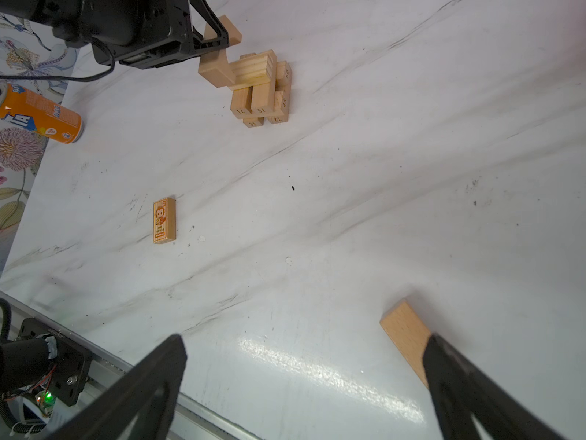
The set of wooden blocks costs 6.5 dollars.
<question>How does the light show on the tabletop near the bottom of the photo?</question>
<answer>A bright streak of reflected light shows on the glossy tabletop.</answer>
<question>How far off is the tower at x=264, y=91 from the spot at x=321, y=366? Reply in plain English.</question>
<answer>Estimated: 29.7 centimeters.</answer>
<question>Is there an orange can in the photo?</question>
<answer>Yes, an orange can lies near the left edge.</answer>
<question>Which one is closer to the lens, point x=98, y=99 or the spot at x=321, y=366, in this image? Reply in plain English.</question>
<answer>The spot at x=321, y=366, I think.</answer>
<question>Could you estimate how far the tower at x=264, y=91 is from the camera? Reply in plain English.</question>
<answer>Looks like 29.5 centimeters.</answer>
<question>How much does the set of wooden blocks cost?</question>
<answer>The set of wooden blocks costs 6.5 dollars.</answer>
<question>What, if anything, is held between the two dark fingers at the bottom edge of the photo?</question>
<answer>Nothing is held between them</answer>
